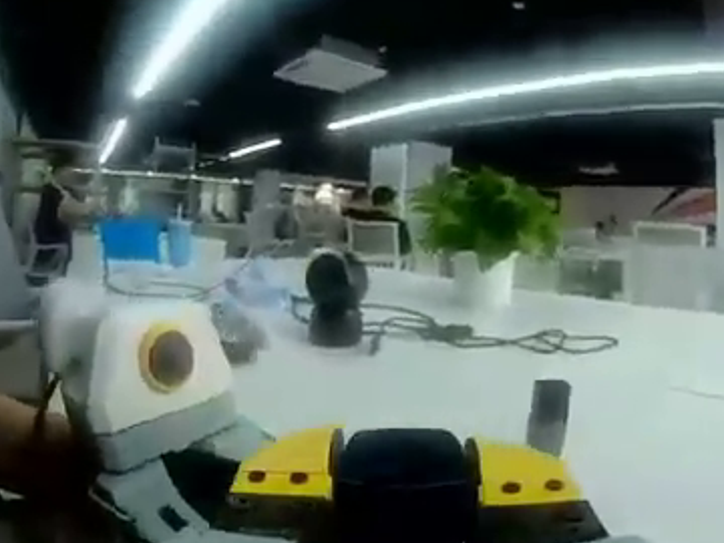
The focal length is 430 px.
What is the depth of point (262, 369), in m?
0.48
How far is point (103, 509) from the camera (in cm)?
9.7
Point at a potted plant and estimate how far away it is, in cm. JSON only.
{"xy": [485, 218], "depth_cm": 87.8}
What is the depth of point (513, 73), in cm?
381.6
